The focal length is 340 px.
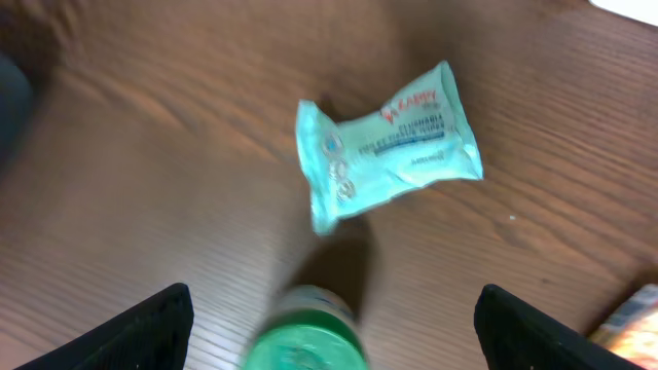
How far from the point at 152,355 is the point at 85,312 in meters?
0.207

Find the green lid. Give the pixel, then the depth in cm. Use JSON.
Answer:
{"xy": [306, 334], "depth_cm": 14.8}

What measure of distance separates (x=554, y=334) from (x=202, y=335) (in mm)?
229

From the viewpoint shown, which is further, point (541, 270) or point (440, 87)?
point (541, 270)

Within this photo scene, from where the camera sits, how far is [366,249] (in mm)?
242

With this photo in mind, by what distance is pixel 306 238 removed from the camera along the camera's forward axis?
0.790 ft

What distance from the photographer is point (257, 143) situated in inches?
9.62

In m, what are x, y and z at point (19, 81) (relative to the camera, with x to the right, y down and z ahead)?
(-0.215, -0.072, 0.228)

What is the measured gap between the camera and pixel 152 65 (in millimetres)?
246

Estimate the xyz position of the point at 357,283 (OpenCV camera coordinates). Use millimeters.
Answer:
(19, 70, 240)

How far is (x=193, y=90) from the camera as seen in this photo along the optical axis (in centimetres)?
24.6

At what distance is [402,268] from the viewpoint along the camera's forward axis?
0.242 m

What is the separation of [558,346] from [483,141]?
21.1cm

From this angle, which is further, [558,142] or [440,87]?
[558,142]

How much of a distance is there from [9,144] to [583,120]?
422 mm

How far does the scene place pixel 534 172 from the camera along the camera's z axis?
0.250 meters

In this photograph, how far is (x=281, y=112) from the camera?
0.246m
